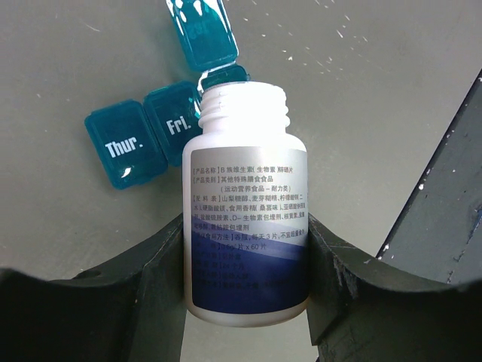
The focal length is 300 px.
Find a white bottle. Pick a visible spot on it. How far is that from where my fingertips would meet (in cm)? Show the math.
Where the fingertips would meet: at (246, 219), depth ~ 14.9 cm
White bottle: at (245, 173), depth ~ 9.8 cm
Ahead = object depth - fingertip depth = 9.8 - 14.9 = -5.1 cm
Right of the fingertips ~ -0.1 cm
Down from the fingertips ~ -2.2 cm
Total distance = sqrt(ahead**2 + right**2 + down**2) = sqrt((-5.1)**2 + (-0.1)**2 + (-2.2)**2) = 5.6 cm
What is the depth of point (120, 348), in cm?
6.6
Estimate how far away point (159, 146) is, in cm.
14.8
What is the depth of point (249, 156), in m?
0.098
